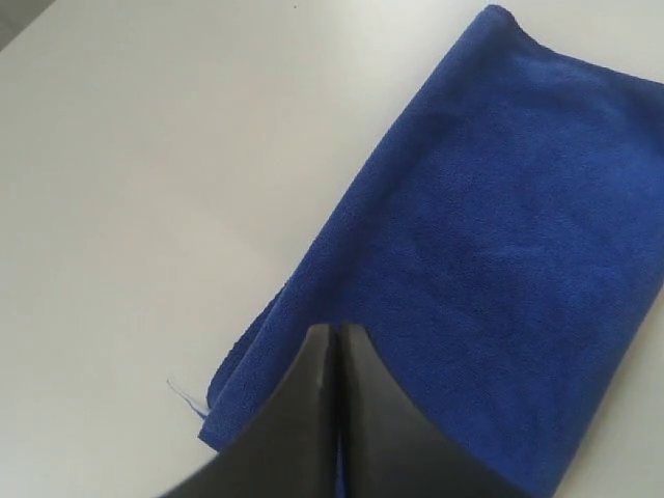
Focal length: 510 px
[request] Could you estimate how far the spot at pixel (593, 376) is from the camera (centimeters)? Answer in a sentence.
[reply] From where the picture was taken, the spot at pixel (593, 376) is about 25.3 cm away.
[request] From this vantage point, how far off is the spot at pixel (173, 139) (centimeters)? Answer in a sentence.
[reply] As far as I can tell, the spot at pixel (173, 139) is 35.9 cm from the camera.
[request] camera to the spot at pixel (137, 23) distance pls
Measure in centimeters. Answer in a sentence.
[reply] The picture puts the spot at pixel (137, 23) at a depth of 40.6 cm.
